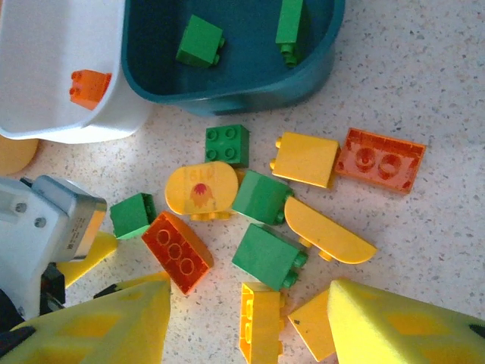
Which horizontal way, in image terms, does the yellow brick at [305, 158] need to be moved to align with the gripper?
left
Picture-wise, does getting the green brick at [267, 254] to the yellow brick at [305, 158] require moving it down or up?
up
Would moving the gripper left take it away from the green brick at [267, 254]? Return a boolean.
true
